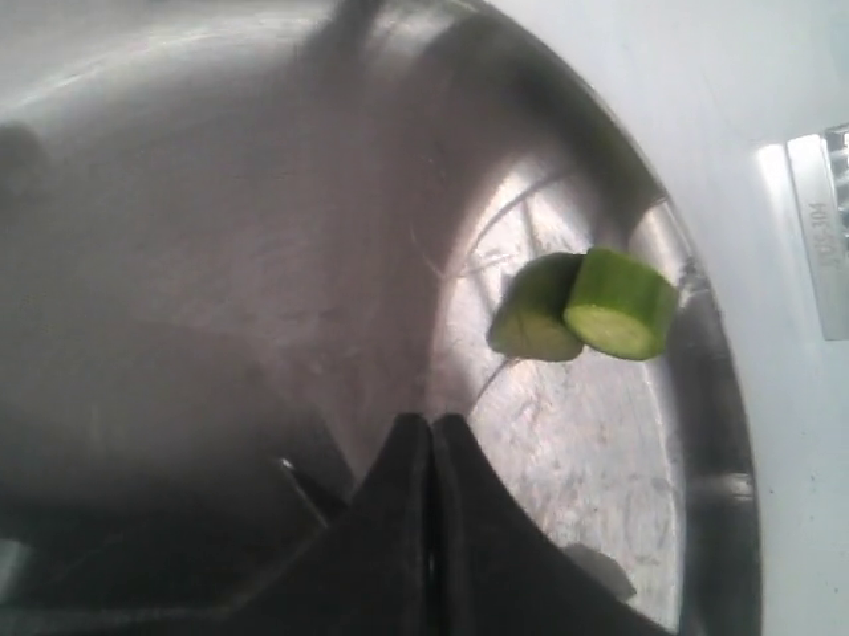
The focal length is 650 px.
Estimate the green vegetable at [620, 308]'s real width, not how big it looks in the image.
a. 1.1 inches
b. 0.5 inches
a.
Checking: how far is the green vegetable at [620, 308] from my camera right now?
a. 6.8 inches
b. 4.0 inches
a.
